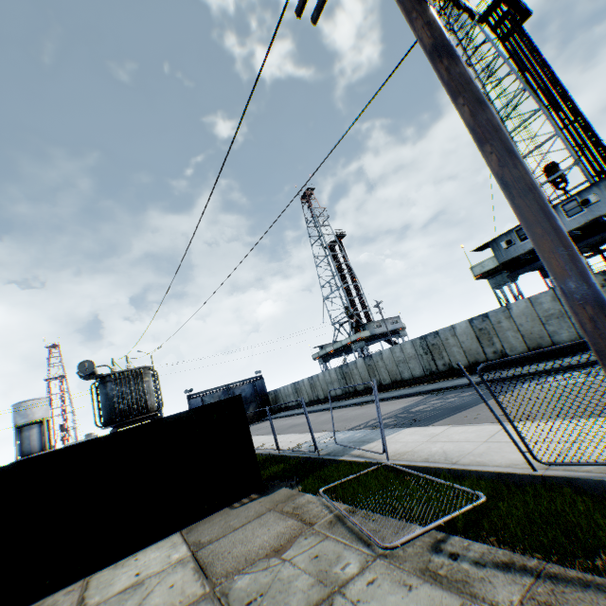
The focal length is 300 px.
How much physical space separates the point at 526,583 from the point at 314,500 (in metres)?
4.94

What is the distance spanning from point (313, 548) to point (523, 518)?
3278 mm

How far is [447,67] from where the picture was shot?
2.63 metres

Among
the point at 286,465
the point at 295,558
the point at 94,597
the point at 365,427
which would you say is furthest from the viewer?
the point at 365,427

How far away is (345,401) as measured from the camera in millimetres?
30125

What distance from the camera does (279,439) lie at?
61.2 ft

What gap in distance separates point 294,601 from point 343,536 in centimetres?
148

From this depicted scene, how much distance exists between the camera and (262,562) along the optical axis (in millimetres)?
5266

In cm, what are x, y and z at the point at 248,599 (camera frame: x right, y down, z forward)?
(-79, 431, 439)

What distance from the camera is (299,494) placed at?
26.3ft

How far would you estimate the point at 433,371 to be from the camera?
22344mm

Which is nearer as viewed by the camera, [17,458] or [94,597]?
[94,597]

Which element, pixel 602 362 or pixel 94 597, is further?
pixel 94 597

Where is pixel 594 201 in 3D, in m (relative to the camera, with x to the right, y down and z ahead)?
(15.71, -5.49, 16.34)

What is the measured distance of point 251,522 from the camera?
7.22 m

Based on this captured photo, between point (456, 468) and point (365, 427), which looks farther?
point (365, 427)

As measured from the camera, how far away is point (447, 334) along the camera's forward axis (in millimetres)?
21031

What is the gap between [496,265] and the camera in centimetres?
2116

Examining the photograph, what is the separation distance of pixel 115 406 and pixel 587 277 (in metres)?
19.3

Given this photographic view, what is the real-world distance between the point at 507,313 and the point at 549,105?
16.3 metres

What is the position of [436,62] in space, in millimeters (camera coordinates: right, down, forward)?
(1190, -2148, 2711)

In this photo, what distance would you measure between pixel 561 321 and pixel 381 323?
1112 inches

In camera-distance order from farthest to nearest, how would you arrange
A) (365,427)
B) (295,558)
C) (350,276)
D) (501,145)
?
(350,276) → (365,427) → (295,558) → (501,145)
